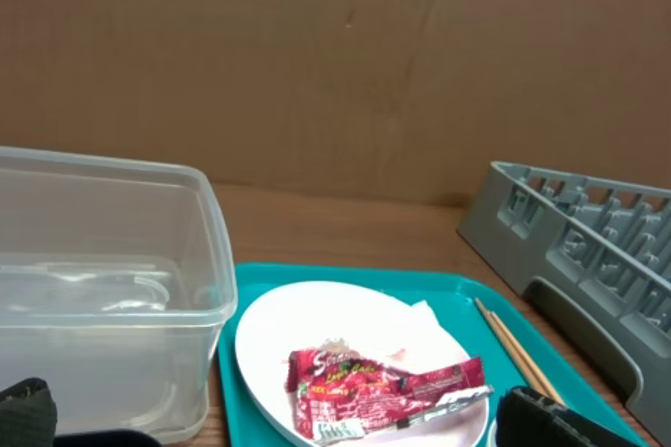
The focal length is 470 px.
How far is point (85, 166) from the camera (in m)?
0.343
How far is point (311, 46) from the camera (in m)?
0.550
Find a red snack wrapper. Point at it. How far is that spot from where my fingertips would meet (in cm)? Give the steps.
Where the fingertips would meet: pixel (273, 405), depth ≈ 9.5 cm
Red snack wrapper: pixel (360, 397), depth ≈ 31.0 cm
Ahead = object depth - fingertip depth = 31.0 - 9.5 = 21.5 cm
Right of the fingertips ≈ 5.6 cm
Down from the fingertips ≈ 7.1 cm
Distance = sqrt(ahead^2 + right^2 + down^2) = sqrt(21.5^2 + 5.6^2 + 7.1^2) = 23.3 cm
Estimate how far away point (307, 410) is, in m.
0.297
